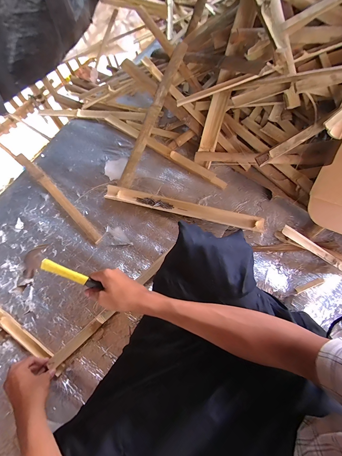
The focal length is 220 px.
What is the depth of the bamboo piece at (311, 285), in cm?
56.2
